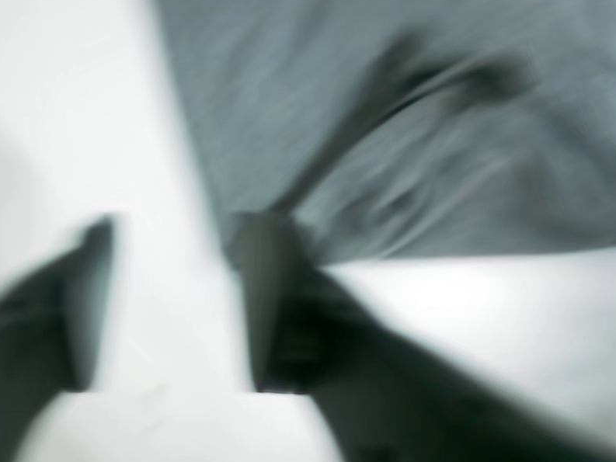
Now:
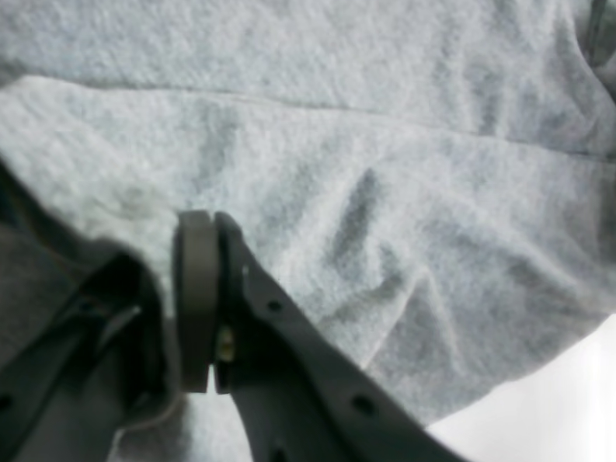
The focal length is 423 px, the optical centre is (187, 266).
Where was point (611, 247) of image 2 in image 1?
out of view
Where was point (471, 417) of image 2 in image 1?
[560, 262]
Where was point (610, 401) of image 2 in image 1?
out of view
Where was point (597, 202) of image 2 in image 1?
out of view
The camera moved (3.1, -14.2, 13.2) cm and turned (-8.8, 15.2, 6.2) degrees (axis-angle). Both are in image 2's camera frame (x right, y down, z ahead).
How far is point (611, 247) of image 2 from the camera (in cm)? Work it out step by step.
Match in image 1: out of view, so can't triangulate
Depth ≈ 22.5 cm
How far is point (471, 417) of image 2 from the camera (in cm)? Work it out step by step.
Match in image 1: (560, 262)
Lens distortion: small
With the camera's turn undone = (560, 262) rotated by (8.8, -15.2, -6.2) degrees = (395, 173)
Shift in y = 173 - 417 = -244 px
Pixels from centre = 173 - 266 = -93 px
Depth = (focal length * move down - pixels from centre * move ahead) / shift = (423 * (-14.2) - (-93) * 13.2) / (-244) = (-6006.6 - (-1227.6)) / (-244) = -4779 / (-244) = 19.6 cm
